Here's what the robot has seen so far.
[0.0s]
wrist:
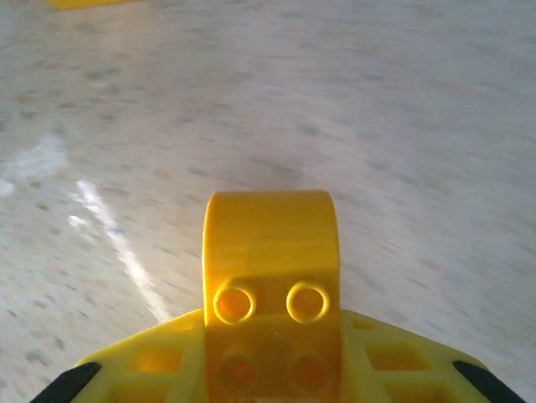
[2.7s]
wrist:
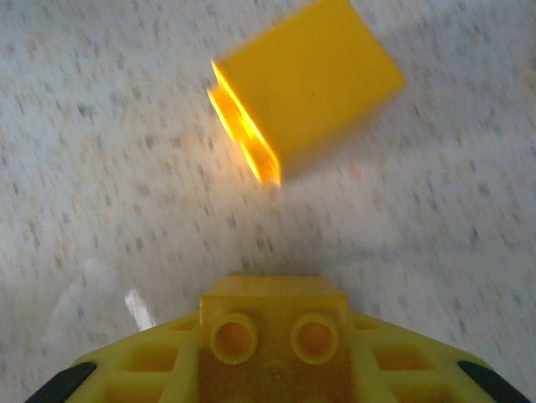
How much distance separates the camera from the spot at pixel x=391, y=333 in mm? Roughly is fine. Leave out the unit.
74
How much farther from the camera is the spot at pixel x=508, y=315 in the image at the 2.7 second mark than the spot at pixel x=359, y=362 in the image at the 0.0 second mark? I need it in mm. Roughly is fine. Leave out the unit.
41
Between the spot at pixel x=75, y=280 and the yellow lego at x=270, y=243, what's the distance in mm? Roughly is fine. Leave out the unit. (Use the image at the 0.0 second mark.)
80
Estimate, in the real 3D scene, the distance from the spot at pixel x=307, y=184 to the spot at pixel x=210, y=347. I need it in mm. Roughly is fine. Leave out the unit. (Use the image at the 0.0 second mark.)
62
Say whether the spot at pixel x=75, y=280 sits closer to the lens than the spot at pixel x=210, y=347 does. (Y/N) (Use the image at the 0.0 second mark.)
N
